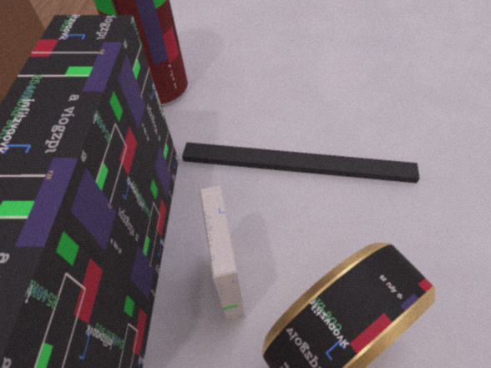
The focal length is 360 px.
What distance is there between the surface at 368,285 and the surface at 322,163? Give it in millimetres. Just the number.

144

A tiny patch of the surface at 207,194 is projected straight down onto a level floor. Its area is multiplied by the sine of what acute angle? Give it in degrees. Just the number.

90

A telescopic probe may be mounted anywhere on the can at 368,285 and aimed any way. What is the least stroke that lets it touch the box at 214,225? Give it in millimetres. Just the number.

24

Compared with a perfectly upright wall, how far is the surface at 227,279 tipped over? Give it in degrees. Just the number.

1

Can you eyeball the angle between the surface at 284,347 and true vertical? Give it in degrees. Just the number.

34

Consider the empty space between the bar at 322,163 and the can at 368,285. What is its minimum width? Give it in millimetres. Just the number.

85

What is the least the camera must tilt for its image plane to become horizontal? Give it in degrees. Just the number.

34

